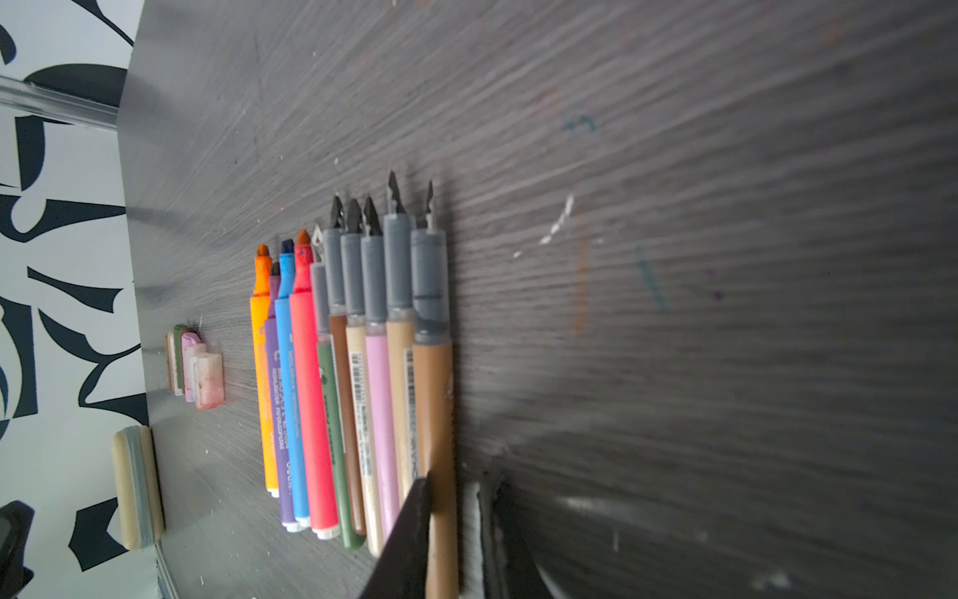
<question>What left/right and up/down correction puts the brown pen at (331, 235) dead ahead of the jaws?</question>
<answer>0.05 m left, 0.05 m up</answer>
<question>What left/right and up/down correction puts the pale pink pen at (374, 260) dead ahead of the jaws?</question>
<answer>0.03 m left, 0.05 m up</answer>
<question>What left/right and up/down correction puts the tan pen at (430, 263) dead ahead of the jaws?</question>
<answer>0.01 m left, 0.05 m up</answer>
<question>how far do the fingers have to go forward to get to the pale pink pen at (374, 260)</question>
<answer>~0.04 m</answer>
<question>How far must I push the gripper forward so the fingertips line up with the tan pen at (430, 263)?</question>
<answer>~0.03 m</answer>
